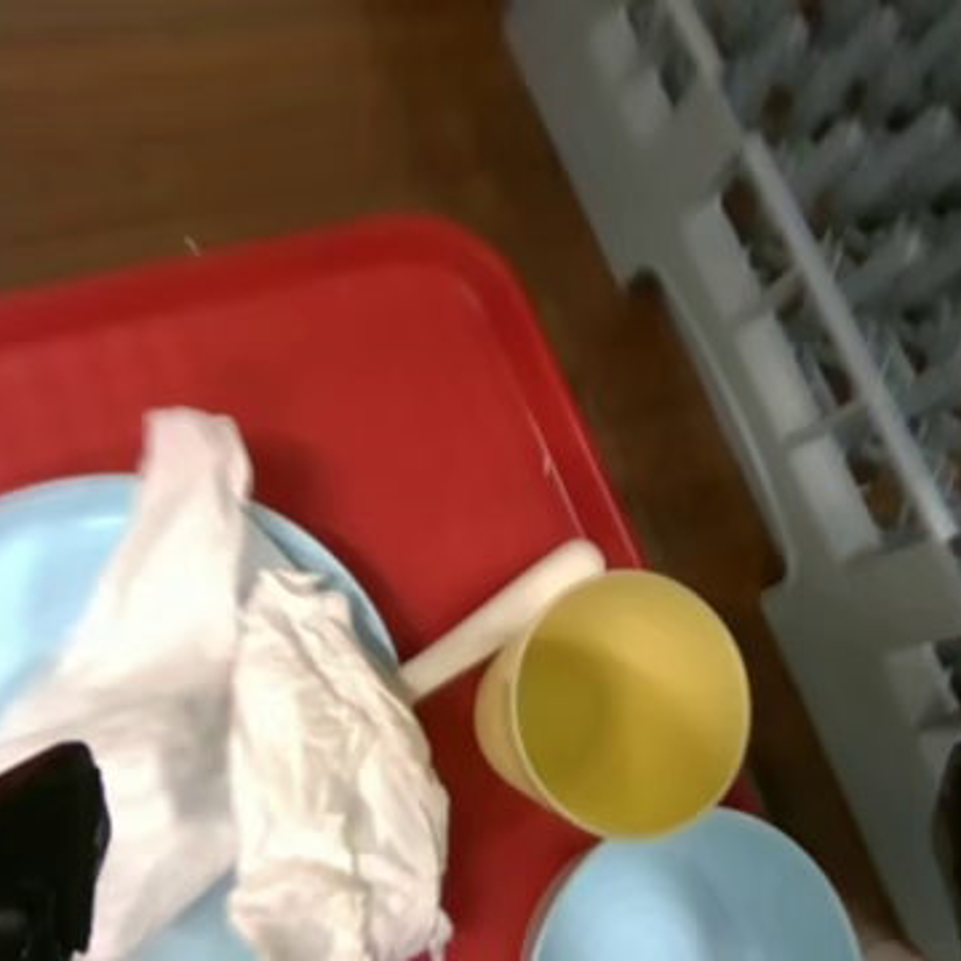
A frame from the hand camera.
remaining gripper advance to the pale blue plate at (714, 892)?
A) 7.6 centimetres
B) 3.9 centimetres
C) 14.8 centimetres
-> C
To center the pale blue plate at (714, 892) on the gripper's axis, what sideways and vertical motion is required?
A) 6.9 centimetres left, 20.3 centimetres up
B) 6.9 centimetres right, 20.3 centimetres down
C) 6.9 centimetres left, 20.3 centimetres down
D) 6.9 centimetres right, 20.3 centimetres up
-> B
